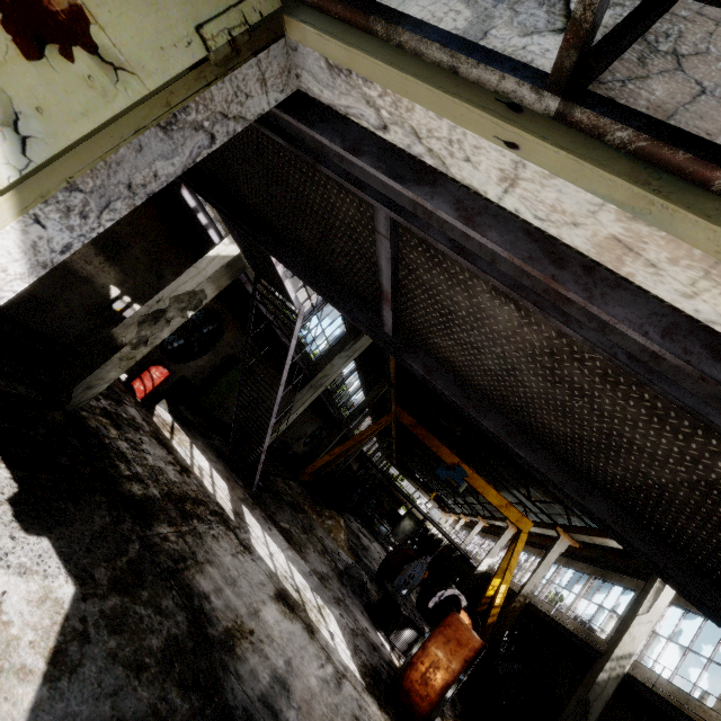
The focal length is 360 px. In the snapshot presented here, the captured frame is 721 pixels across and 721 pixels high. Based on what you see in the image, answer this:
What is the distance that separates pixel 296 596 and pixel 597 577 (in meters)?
19.5

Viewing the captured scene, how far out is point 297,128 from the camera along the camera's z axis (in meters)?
2.13

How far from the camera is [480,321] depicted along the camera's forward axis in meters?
2.41

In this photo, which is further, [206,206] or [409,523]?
[409,523]

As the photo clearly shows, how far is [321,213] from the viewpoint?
9.77 ft

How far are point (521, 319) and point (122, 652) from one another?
4581mm

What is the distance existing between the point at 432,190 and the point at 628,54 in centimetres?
79

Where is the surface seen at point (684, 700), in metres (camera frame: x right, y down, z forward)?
(9.97, 10.46, 11.10)

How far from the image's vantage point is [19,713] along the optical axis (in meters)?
2.46

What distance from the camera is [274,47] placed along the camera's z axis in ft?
5.36

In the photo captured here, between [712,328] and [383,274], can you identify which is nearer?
[712,328]

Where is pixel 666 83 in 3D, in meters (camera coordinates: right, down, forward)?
(1.02, -0.93, 1.21)

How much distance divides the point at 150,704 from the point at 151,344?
5.02 m

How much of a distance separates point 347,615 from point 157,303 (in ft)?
28.2

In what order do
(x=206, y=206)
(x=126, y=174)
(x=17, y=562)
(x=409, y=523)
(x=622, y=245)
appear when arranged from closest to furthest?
(x=622, y=245)
(x=126, y=174)
(x=17, y=562)
(x=206, y=206)
(x=409, y=523)

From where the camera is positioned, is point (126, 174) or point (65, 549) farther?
point (65, 549)

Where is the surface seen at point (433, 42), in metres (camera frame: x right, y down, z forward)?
(0.26, -1.13, 1.27)

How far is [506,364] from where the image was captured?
101 inches

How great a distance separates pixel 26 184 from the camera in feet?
4.26

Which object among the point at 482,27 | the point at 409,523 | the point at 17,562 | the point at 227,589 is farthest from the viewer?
the point at 409,523

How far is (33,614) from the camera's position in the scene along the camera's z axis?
3.05 meters

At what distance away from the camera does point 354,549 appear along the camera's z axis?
1688 cm

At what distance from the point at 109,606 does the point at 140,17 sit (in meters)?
4.82
